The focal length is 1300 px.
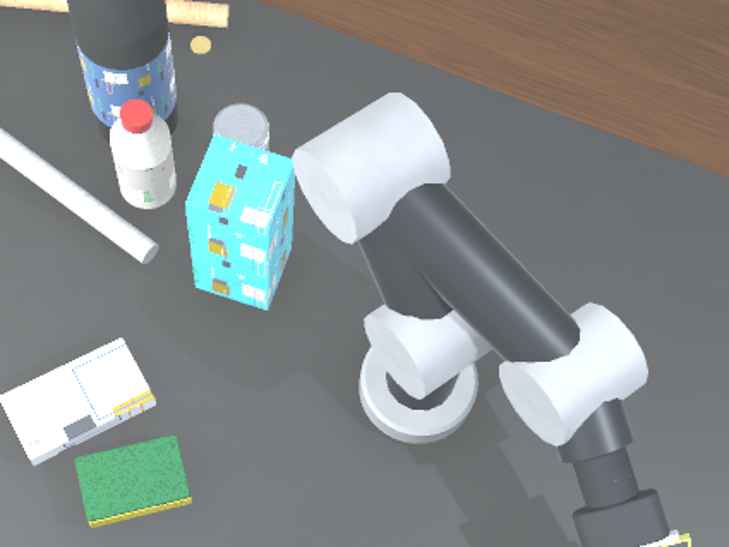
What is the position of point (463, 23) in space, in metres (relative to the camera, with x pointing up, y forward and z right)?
(0.444, 2.317, 0.177)

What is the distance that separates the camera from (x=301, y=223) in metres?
1.35

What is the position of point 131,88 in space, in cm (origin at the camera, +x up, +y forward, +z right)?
(17.8, 126.3, -22.4)

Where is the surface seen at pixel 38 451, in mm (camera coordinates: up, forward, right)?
(-167, 1213, -304)

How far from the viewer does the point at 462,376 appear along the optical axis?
126.1cm

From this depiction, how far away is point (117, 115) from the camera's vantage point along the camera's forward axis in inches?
51.60

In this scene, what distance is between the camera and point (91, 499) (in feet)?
3.91

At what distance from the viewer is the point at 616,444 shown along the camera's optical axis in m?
1.09

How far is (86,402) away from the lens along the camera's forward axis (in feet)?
4.06

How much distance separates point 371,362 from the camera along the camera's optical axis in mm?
1260

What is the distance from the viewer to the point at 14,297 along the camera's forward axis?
1.30m

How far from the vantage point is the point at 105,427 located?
1.24m
